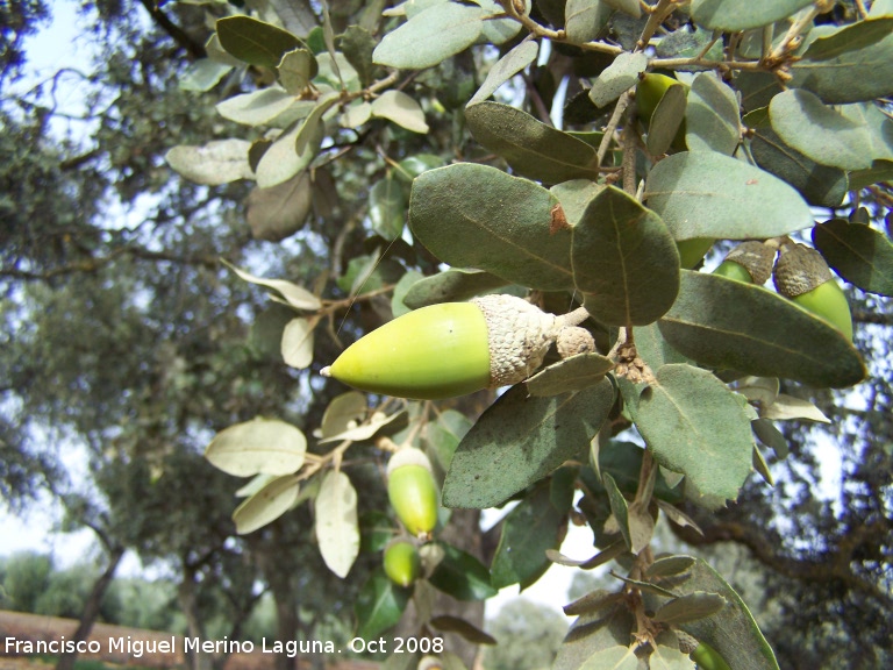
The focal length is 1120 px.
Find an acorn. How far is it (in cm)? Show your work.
Pixel: (449, 349)
Edges: (321, 372), (558, 328)
Size in the image = √((558 - 321)² + (372 - 328)²) = 241 px
True size ≈ 4.2 cm
Depth = focal length × true size / size in the image = 1120 × 4.2 / 241 = 19.5 cm
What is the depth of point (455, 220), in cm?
19.4
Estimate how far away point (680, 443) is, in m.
0.191
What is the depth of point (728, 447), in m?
0.188
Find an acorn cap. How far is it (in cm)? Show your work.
Pixel: (514, 337)
Edges: (511, 296), (518, 382)
Size in the image = √((518 - 511)² + (382 - 296)²) = 86 px
True size ≈ 1.5 cm
Depth = focal length × true size / size in the image = 1120 × 1.5 / 86 = 19.5 cm
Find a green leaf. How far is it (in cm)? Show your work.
Pixel: (757, 339)
Edges: (673, 306), (864, 369)
Size in the image = √((864 - 673)² + (369 - 306)²) = 201 px
True size ≈ 3.3 cm
Depth = focal length × true size / size in the image = 1120 × 3.3 / 201 = 18.4 cm
